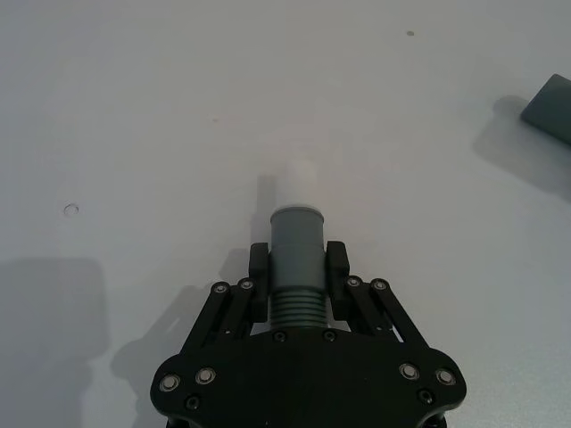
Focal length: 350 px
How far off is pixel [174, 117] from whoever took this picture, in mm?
Approx. 212 mm
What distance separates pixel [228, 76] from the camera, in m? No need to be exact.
Approx. 0.23 m
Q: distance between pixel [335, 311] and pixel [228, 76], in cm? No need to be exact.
Approx. 16 cm
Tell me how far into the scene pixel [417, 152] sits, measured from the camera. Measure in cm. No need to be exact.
Approx. 20 cm
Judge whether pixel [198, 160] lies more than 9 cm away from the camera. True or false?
True
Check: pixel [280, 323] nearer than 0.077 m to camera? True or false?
False
